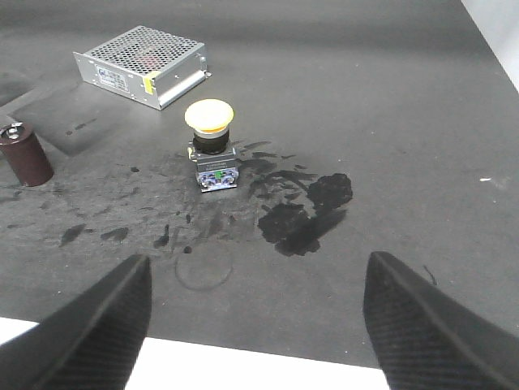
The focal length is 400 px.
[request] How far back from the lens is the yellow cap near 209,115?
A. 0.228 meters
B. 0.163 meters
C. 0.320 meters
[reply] C
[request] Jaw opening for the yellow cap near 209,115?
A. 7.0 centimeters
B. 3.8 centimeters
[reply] B
